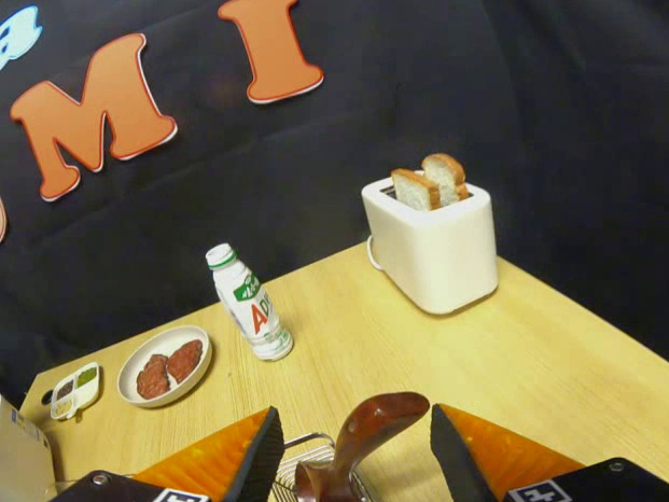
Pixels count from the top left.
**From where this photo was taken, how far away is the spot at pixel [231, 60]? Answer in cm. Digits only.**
55.9

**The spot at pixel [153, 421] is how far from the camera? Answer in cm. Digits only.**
40.4

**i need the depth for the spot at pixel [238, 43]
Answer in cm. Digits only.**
54.5

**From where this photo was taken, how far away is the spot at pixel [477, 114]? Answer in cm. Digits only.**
70.3

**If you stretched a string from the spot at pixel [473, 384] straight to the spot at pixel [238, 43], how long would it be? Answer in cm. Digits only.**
74.1

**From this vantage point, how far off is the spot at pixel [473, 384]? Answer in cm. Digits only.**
32.3

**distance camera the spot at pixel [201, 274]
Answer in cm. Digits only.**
73.1

